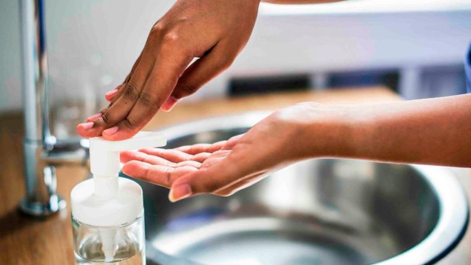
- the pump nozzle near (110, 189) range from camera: 24.2 inches
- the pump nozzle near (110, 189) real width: 1.9 inches
